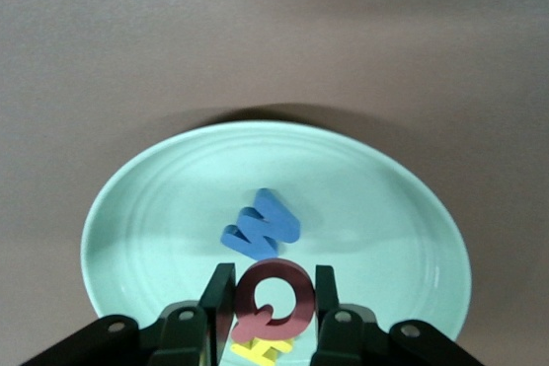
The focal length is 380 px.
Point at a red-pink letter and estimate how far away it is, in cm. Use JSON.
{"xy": [257, 324], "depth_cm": 14.9}
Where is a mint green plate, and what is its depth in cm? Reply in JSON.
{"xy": [375, 225], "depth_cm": 20.2}
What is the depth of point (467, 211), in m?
0.20
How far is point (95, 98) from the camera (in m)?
0.18
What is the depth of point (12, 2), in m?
0.17
